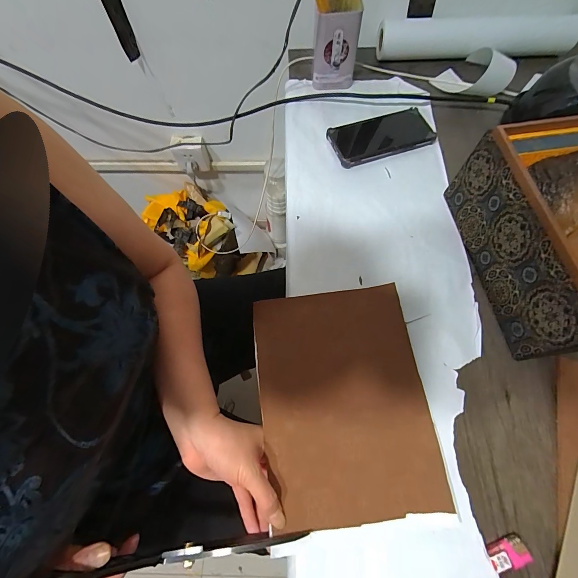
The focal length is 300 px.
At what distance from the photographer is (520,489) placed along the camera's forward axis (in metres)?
0.31

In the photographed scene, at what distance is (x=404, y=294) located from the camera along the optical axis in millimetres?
391

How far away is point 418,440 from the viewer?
326mm

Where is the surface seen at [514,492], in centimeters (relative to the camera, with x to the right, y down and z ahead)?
(23.6, 21.3, 31.0)

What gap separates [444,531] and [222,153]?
92.7 cm

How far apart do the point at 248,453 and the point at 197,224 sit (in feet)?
2.51

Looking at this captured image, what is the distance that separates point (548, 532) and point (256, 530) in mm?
294

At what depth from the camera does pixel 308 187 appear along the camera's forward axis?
46.5cm

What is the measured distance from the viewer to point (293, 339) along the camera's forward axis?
0.38 meters

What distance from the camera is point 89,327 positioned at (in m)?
0.23

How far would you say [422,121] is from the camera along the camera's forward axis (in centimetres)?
48.4

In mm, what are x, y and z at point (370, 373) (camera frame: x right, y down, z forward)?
(98, 102, 356)

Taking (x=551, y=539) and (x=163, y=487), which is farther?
(x=163, y=487)

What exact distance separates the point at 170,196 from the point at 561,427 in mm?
998

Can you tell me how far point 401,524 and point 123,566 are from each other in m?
0.27

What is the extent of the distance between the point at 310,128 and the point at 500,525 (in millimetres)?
592

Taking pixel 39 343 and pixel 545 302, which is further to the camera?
pixel 545 302

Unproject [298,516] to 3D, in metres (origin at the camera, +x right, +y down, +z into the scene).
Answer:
(0.010, 0.232, 0.301)

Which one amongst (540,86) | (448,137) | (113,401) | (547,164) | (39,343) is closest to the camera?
(39,343)

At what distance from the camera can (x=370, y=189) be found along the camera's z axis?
0.45 metres

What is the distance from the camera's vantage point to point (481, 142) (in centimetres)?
35.8

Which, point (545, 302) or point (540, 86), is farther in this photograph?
point (540, 86)

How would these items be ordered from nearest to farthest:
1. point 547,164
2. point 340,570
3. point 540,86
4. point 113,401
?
1. point 113,401
2. point 340,570
3. point 547,164
4. point 540,86
